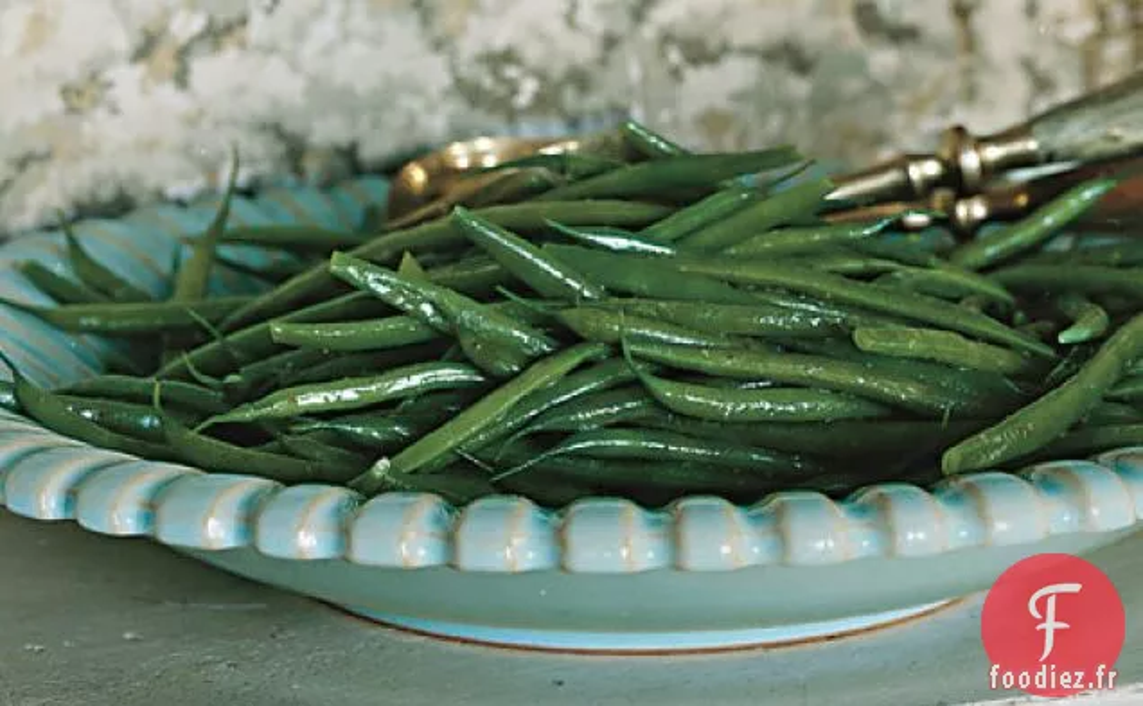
Check: the green bean seen at [446, 238] nearer than 30 centimeters to camera? Write 1 for yes and 0 for no.
Answer: 0
Which is the more faraway one, the spot at [142, 92] or the spot at [383, 326]?
Answer: The spot at [142, 92].
How much farther away does the spot at [62, 67] sit than the spot at [750, 444]?
Answer: 20.3 centimeters.
Q: distance between the spot at [383, 326] and the green bean seen at [446, 238]?
Answer: 4.8 centimeters.
Could you work out the distance between the spot at [142, 92] and the spot at [750, 444]?
Answer: 30.5 centimeters.
